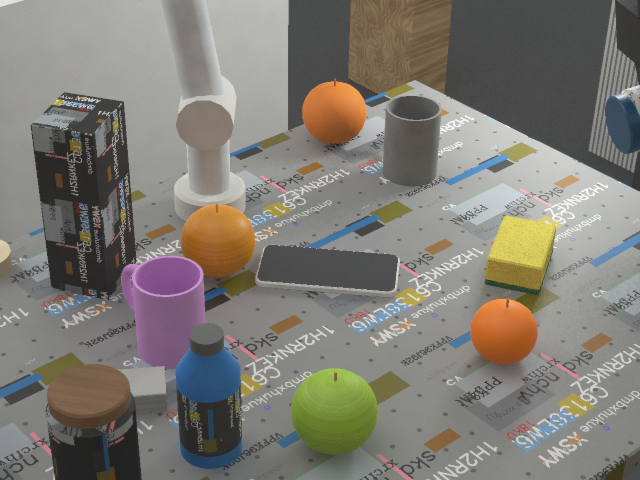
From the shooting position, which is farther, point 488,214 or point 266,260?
point 488,214

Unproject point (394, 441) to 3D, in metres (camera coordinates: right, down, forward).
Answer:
(0.070, 0.190, 1.162)

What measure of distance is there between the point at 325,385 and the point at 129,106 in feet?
2.823

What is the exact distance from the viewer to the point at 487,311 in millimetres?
1237

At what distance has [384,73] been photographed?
3.147 meters

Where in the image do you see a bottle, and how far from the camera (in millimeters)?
(209, 400), 1082 millimeters

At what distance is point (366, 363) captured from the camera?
125.6cm

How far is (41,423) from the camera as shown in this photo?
46.22 inches

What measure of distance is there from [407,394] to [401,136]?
0.405 metres

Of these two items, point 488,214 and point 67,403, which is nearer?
point 67,403

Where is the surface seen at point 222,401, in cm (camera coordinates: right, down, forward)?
(-8.6, 14.2, 108.7)

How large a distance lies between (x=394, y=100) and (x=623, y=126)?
0.954 ft

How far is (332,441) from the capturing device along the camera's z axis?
1.107 metres

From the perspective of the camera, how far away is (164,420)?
1180 mm

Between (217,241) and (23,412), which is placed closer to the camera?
(23,412)

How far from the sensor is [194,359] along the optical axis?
1077 mm

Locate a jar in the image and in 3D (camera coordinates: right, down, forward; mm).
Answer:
(93, 425), at (-180, 148, 984)

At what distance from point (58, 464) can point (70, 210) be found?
1.134ft

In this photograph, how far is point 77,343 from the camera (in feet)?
4.183
